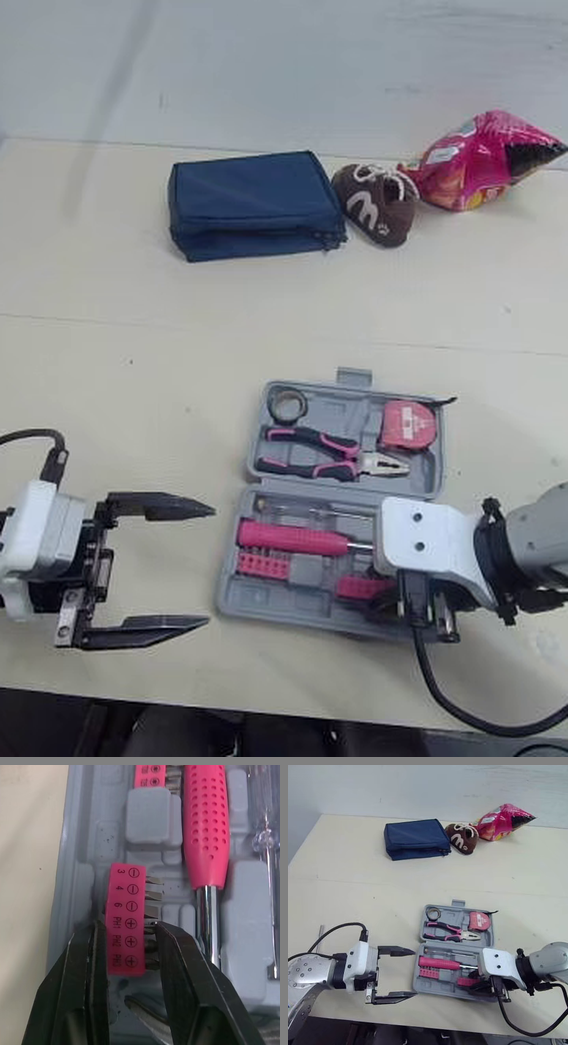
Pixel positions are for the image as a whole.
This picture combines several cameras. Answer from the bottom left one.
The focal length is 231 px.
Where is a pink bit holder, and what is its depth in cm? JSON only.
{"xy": [127, 893], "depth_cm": 9.8}
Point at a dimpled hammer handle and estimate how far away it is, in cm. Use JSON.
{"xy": [210, 823], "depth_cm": 10.4}
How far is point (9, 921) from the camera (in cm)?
12.6
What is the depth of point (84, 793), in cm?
12.2
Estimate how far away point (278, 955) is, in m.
0.097
